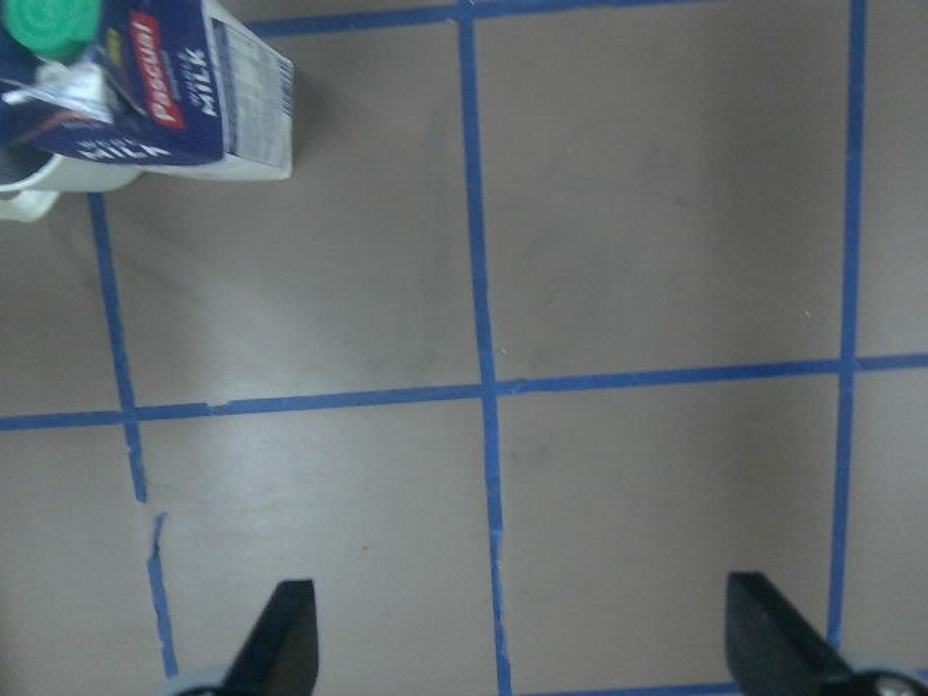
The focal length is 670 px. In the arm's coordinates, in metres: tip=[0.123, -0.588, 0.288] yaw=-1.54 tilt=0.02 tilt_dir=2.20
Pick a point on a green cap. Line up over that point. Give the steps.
Green cap: at (55, 29)
Going straight down, the gripper lands at: (494, 380)
Error right in the picture: about -0.150 m
Error up in the picture: about 0.160 m
Picture right, in the arm's axes = (cos(yaw), sin(yaw)) = (cos(-1.54), sin(-1.54)) = (0.031, -1.000)
Picture up, in the arm's axes = (-sin(yaw), cos(yaw)) = (1.000, 0.031)
Move = error right * picture right + error up * picture up = -0.150 * (0.031, -1.000) + 0.160 * (1.000, 0.031) = (0.155, 0.155) m
Target = tip + move = (0.123, -0.588) + (0.155, 0.155) = (0.278, -0.433) m
Length of the move = sqrt(0.155^2 + 0.155^2) = 0.219 m
Lined up already (within 0.02 m)? 0.219 >= 0.02, so no
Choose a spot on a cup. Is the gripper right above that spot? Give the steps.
Cup: at (44, 181)
Going straight down, the gripper lands at: (494, 380)
Error right in the picture: about -0.228 m
Error up in the picture: about 0.124 m
Picture right, in the arm's axes = (cos(yaw), sin(yaw)) = (cos(-1.54), sin(-1.54)) = (0.031, -1.000)
Picture up, in the arm's axes = (-sin(yaw), cos(yaw)) = (1.000, 0.031)
Move = error right * picture right + error up * picture up = -0.228 * (0.031, -1.000) + 0.124 * (1.000, 0.031) = (0.117, 0.232) m
Target = tip + move = (0.123, -0.588) + (0.117, 0.232) = (0.240, -0.356) m
Length of the move = sqrt(0.117^2 + 0.232^2) = 0.260 m
Lined up (within 0.02 m)? 0.260 >= 0.02, so no
